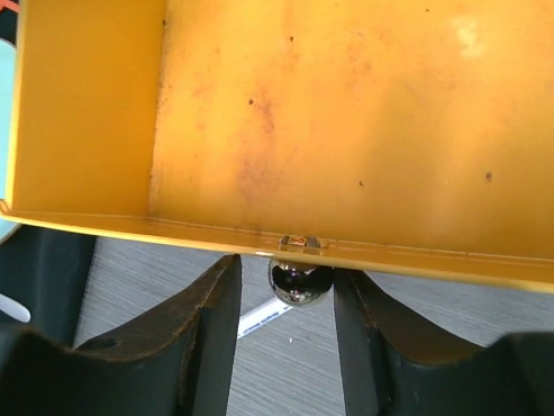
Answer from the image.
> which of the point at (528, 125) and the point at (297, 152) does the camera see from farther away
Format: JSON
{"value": "point at (297, 152)"}
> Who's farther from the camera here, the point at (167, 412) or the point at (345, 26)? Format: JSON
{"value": "point at (345, 26)"}
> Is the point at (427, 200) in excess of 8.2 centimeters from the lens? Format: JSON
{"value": true}
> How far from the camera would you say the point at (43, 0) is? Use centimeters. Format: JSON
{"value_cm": 17.4}
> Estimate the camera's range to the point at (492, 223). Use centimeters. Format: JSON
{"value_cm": 15.4}
